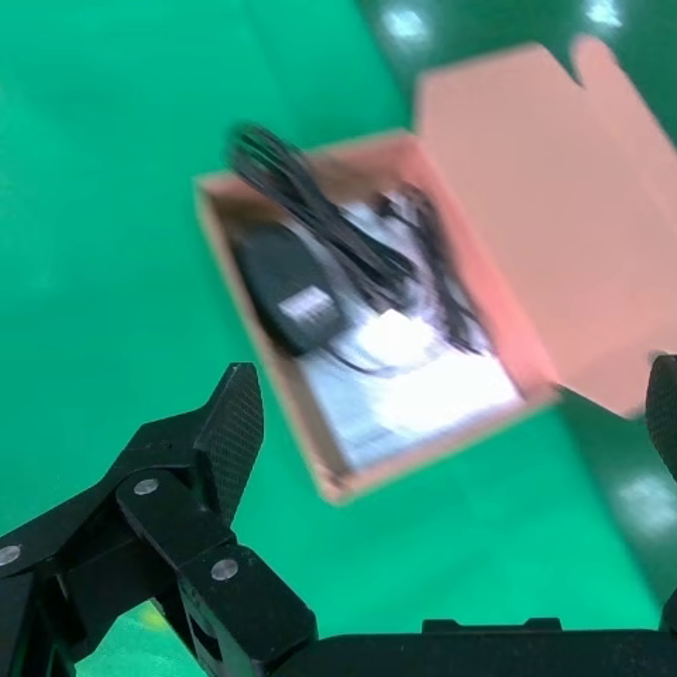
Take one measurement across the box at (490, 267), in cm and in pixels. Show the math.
Actual span: about 27.0 cm
Opposite edges: (417, 108), (552, 403)
Span in the image = sqrt((552 - 417)^2 + (403 - 108)^2) = 324 px
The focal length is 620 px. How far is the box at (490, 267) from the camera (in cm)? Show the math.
Depth = focal length * actual span / span in the image = 620 * 27.0 / 324 = 51.7 cm
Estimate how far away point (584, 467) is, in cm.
50.9
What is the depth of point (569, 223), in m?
0.518
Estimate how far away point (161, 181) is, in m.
0.488
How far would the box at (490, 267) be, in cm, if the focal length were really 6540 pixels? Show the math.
Depth = focal length * actual span / span in the image = 6540 * 27.0 / 324 = 545.0 cm
